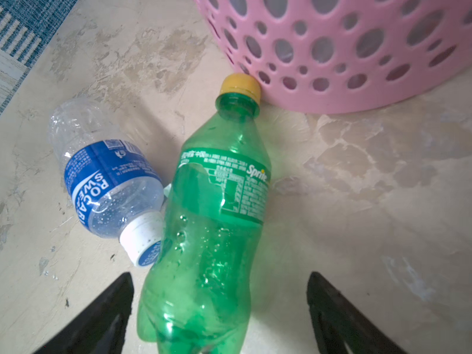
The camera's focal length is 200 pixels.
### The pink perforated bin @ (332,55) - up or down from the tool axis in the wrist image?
Up.

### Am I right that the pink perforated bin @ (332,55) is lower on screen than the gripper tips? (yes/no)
No.

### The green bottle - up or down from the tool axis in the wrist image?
Up.

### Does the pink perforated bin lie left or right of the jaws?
Right.

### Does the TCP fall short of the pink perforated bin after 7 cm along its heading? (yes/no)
No.

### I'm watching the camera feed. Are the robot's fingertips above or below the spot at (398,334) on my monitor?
Above.

